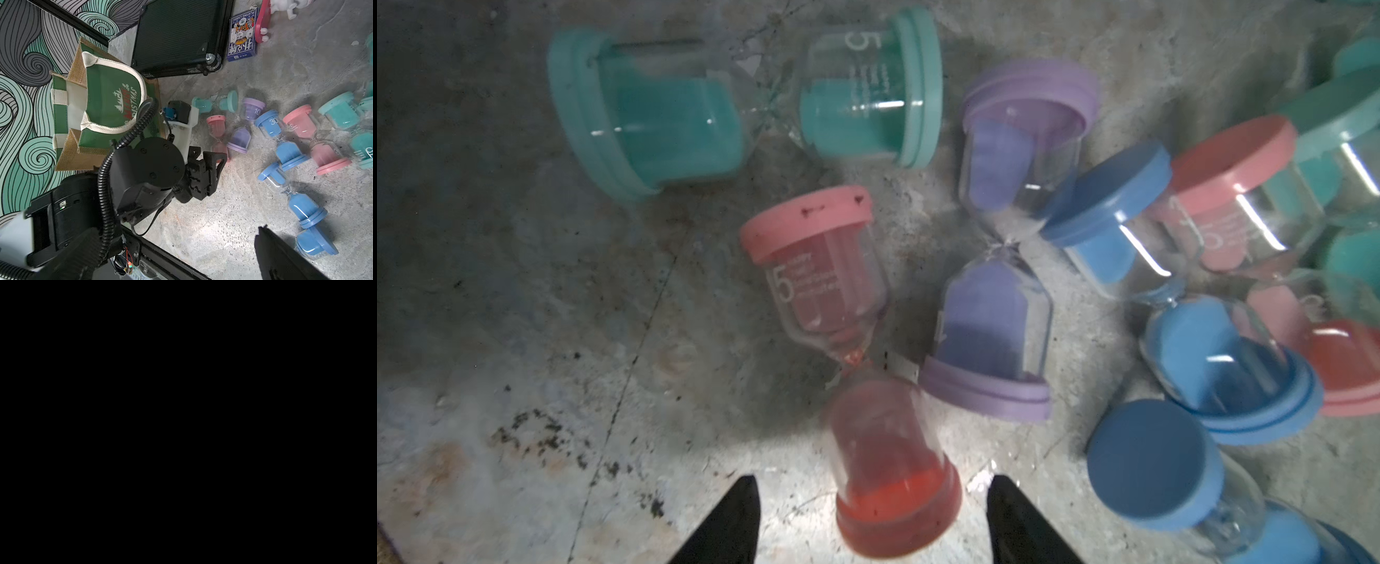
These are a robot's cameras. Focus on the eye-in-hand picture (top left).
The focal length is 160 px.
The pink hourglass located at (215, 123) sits 30.8 centimetres from the gripper's fingertips.
